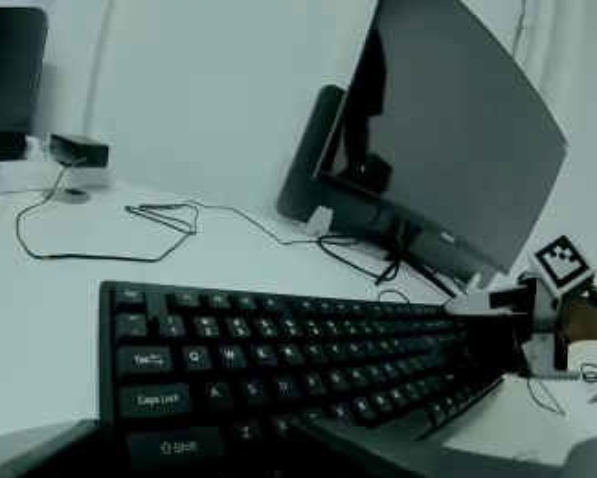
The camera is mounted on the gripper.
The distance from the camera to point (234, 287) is 26.1 cm.
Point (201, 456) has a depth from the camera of 7.9 cm.
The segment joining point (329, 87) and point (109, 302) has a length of 46.7 cm.
